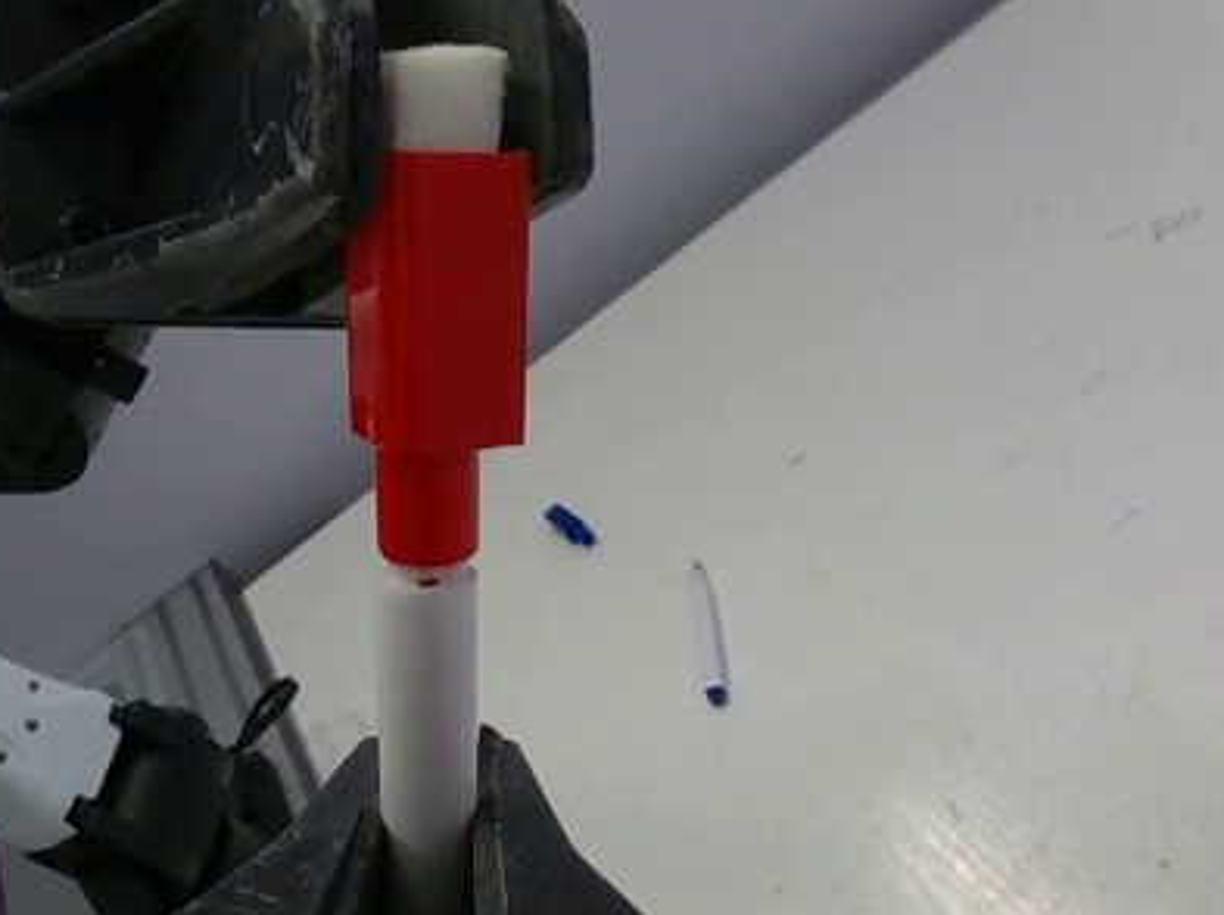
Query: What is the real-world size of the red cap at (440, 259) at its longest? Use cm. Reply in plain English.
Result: close to 3.4 centimetres
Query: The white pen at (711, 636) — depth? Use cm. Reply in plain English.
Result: 60.3 centimetres from the camera.
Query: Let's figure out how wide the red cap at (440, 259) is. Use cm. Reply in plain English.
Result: That'd be about 1.5 centimetres.
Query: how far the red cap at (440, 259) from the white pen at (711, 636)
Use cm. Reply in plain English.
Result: About 52.1 centimetres.
